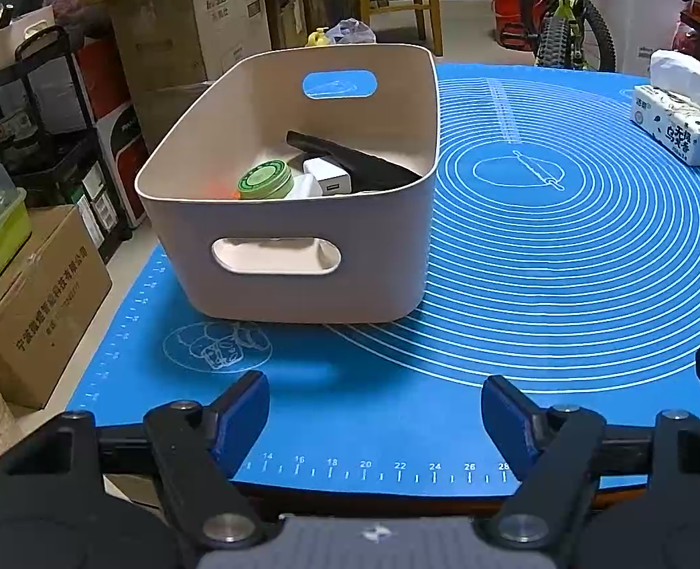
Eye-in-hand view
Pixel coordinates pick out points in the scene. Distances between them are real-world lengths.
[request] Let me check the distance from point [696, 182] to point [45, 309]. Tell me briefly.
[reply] Around 43.0 inches.
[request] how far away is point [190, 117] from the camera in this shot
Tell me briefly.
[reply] It's 15.0 inches away.
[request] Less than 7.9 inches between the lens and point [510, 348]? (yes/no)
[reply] No.
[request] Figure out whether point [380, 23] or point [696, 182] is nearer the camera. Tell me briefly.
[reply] It looks like point [696, 182] is nearer.
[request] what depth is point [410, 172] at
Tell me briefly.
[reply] Around 16.8 inches.
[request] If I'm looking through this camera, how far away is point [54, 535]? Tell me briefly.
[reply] Point [54, 535] sits about 2.1 inches away.
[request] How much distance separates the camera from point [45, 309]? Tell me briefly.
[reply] Close to 34.2 inches.
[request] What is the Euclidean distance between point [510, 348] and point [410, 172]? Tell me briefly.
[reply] 7.2 inches or so.
